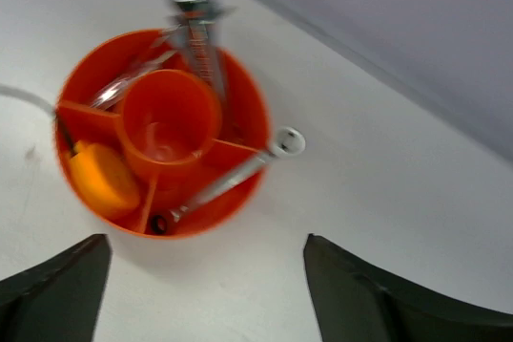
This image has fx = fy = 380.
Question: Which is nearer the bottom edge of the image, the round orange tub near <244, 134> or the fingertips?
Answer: The fingertips are nearer the bottom of the image than the round orange tub near <244, 134>.

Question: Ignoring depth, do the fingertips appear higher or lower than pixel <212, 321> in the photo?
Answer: In the photo, the fingertips appear higher than pixel <212, 321>.

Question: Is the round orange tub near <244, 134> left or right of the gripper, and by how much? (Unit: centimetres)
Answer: 3.1 centimetres to the right, more or less.

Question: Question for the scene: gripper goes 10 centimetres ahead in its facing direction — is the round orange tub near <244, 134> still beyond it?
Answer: yes

